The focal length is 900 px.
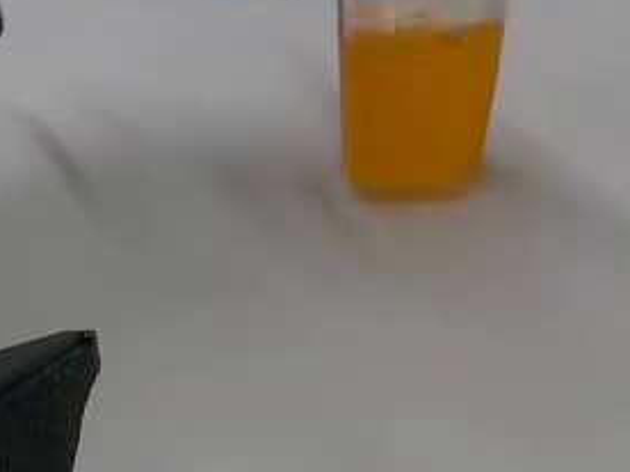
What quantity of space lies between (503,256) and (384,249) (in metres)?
0.043

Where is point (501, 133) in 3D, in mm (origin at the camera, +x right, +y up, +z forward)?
(82, 45, 401)

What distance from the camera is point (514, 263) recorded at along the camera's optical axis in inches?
12.84

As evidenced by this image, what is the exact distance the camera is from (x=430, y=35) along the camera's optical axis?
0.317m

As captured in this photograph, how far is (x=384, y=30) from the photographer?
1.043ft

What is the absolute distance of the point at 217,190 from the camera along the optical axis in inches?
14.33

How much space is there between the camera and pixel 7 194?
36.2 centimetres

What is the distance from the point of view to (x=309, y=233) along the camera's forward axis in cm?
34.1

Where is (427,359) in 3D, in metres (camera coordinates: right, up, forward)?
(0.036, -0.040, 0.286)

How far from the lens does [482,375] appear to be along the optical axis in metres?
0.280

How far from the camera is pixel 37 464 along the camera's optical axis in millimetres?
82

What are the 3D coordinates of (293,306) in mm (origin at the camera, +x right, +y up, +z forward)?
(-7, -24, 307)

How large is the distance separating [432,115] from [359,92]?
0.029 m

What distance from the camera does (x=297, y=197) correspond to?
0.361 meters

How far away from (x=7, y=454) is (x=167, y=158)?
1.032 ft

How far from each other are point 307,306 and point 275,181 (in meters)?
0.080
